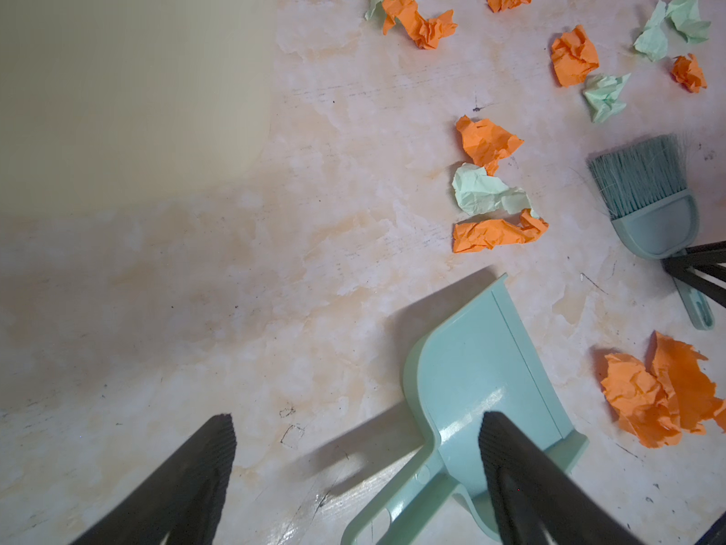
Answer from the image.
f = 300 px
If a printed copy of the photo were rotated by 180 degrees twice, where would the teal plastic dustpan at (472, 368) be, right or left?
=> right
Sorting the image centre and the teal plastic dustpan by x ascending, which comes first, the centre or the object?
=> the centre
In the camera's view, would moving the gripper a little to the right bring it sideways nearer to the dustpan handle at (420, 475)?
=> yes
If the photo is revealed on screen with a downward wipe, which of the teal plastic dustpan or the dustpan handle shows up first?
=> the teal plastic dustpan
